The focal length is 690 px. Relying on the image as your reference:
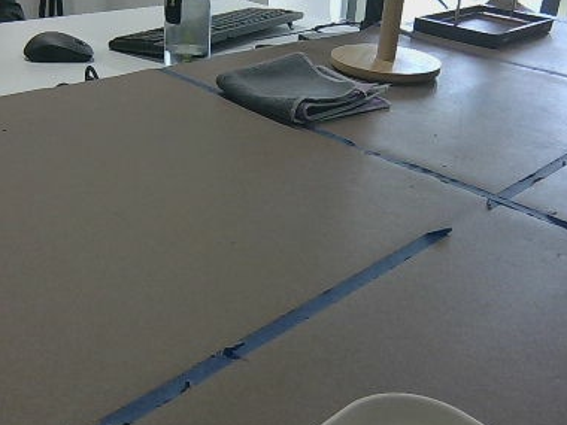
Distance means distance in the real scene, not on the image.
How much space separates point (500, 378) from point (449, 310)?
0.054 m

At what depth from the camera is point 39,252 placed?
0.394 meters

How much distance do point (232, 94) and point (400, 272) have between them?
32.2 centimetres

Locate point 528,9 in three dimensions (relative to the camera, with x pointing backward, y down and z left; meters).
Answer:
(-1.150, -0.335, -0.404)

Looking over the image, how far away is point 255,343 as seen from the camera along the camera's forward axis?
0.336 metres

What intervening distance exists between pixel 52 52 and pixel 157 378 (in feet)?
2.940

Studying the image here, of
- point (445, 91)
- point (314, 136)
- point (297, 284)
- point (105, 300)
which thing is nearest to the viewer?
point (105, 300)

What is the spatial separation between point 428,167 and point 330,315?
0.230 meters

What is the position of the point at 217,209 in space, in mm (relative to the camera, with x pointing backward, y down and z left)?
(-462, -2, 44)

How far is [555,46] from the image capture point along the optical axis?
1005 mm

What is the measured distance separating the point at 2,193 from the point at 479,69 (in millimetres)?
609

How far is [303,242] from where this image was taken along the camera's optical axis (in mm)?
431

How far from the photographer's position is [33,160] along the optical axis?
1.678 feet

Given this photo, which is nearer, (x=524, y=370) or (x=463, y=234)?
(x=524, y=370)

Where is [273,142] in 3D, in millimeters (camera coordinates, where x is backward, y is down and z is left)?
(-580, -59, 8)

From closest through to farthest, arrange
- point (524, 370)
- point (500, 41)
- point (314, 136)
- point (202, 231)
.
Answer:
1. point (524, 370)
2. point (202, 231)
3. point (314, 136)
4. point (500, 41)

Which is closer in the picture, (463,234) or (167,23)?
(463,234)

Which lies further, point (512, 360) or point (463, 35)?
point (463, 35)

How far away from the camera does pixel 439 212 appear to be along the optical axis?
483 millimetres

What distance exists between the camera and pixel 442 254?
43.1cm

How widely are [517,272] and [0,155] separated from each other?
14.60 inches

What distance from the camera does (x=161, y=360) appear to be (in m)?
0.320

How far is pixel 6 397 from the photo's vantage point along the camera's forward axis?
290mm
